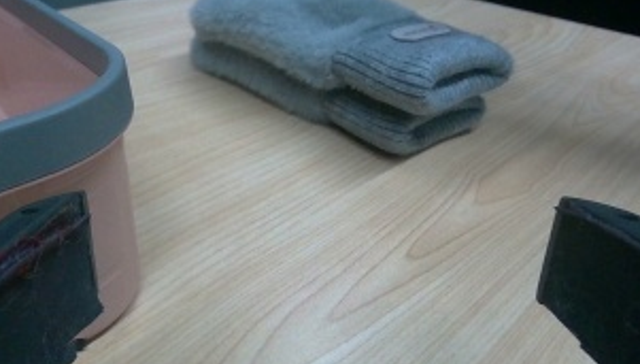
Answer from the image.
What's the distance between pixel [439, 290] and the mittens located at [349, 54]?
Roughly 13.5 cm.
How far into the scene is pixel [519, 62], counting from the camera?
Roughly 40.7 cm.
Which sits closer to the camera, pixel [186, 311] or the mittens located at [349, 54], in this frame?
Pixel [186, 311].
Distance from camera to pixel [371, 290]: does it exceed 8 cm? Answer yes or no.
Yes.
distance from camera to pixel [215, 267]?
Roughly 18.9 cm.
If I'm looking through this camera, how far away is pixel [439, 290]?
Roughly 18.8 cm.
